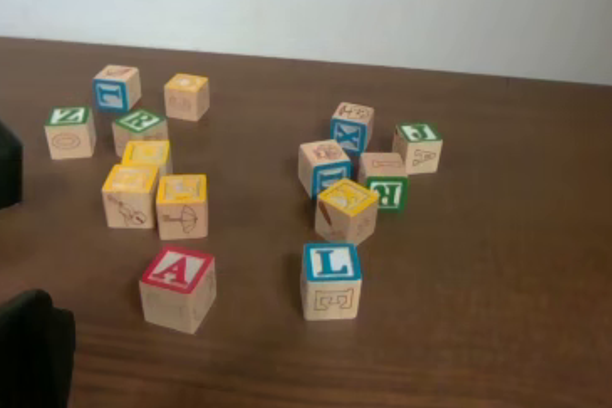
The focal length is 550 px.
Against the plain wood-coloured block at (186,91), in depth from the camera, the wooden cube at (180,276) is closer.
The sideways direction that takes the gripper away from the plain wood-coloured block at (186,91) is right.
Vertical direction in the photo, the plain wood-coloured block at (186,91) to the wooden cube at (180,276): down.
